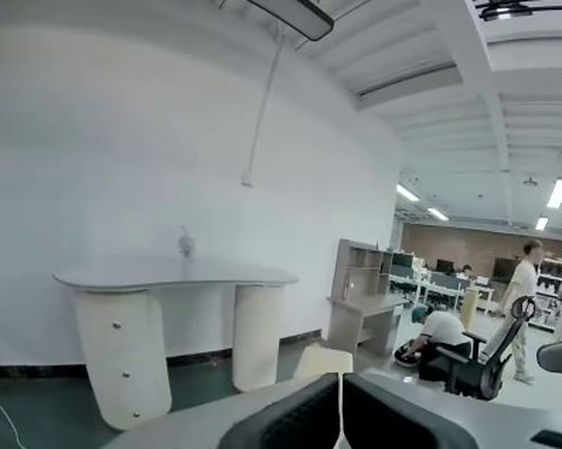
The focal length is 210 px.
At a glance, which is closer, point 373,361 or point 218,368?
point 218,368

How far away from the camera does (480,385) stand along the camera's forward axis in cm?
70.1

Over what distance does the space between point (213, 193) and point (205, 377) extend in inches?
46.25

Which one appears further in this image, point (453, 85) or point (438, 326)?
point (438, 326)

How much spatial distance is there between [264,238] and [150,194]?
2.558 ft

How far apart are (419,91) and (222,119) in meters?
1.52

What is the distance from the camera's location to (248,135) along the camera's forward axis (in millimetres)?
1502

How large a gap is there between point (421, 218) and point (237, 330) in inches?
186.89

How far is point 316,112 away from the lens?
178.5cm

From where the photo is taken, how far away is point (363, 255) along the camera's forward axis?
2085 millimetres

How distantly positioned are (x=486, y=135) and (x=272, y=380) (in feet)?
10.38

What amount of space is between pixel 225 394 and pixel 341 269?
4.594 feet

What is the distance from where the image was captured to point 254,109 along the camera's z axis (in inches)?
59.47

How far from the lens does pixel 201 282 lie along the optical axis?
0.86 meters

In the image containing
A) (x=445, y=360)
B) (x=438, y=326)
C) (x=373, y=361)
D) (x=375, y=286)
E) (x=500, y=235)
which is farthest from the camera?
(x=500, y=235)

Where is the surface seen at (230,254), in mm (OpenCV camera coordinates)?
(-345, 192, 1460)

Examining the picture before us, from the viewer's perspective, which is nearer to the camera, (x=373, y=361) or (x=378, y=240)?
(x=373, y=361)

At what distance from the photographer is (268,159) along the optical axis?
1.59 meters

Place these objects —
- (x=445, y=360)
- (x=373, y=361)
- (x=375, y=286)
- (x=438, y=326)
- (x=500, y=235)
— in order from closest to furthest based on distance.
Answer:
(x=445, y=360)
(x=438, y=326)
(x=373, y=361)
(x=375, y=286)
(x=500, y=235)

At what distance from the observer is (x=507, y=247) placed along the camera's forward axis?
3241 mm

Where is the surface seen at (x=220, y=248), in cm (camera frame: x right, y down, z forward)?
(-40.1, 14.9, 142.7)

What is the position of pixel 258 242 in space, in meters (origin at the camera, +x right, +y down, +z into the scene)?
(-0.164, 0.129, 1.566)

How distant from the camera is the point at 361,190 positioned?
7.002 feet
